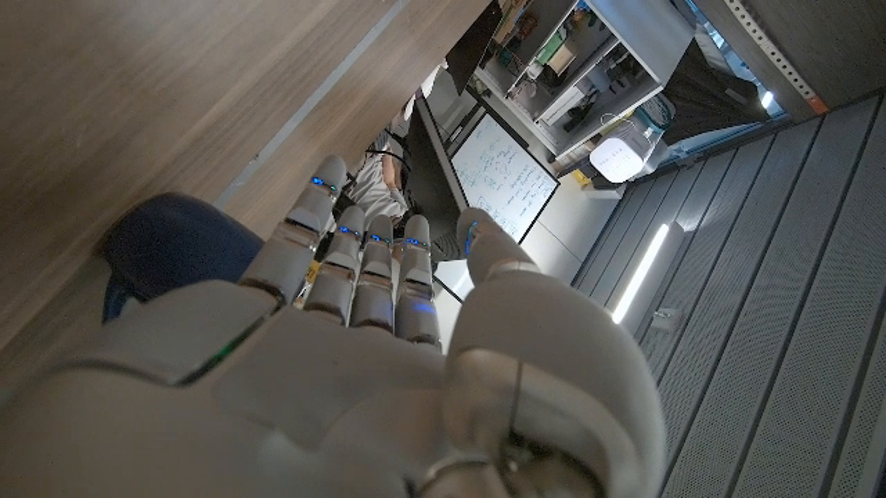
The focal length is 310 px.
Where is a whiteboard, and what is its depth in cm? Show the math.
Pixel: (508, 186)
Endpoints: (462, 146), (542, 208)
Size in pixels = √((542 − 462)² + (208 − 146)²) = 101 px
Actual size ≈ 75.2 cm
Depth = focal length × actual size ÷ size in pixels = 310 × 75.2 ÷ 101 = 230.8 cm
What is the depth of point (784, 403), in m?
1.10
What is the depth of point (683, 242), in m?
1.94
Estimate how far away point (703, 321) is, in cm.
152.1
